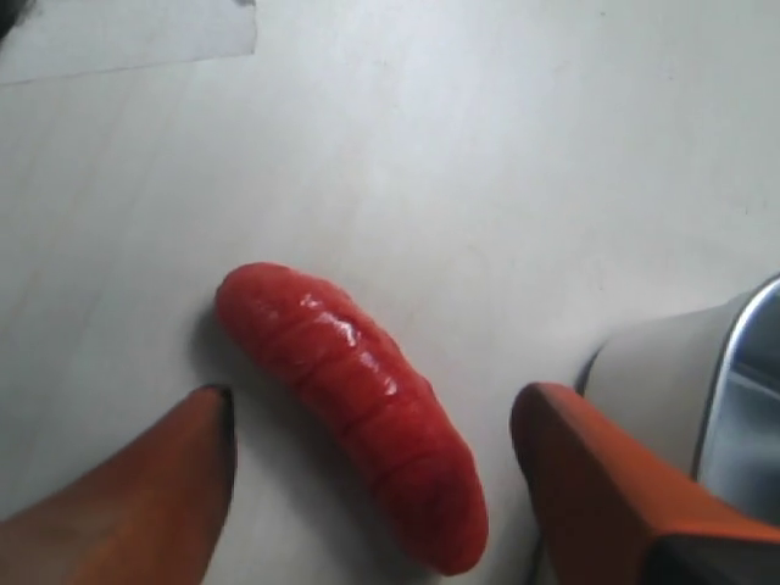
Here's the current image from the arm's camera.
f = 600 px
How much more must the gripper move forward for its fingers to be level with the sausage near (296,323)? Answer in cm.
about 2.7 cm
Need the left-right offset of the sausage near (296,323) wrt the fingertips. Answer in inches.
left: 0.8 in
